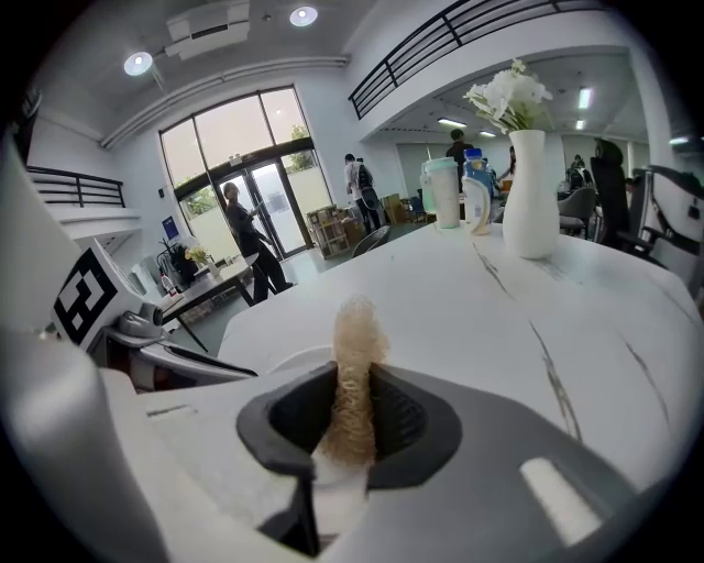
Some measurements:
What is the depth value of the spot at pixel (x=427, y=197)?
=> It's about 41.2 cm away.
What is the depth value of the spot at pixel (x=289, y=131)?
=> It's about 308.6 cm away.
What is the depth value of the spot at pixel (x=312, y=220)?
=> It's about 289.9 cm away.
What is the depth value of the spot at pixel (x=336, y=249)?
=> It's about 323.2 cm away.
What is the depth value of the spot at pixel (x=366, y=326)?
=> It's about 9.9 cm away.
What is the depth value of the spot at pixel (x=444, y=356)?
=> It's about 13.2 cm away.
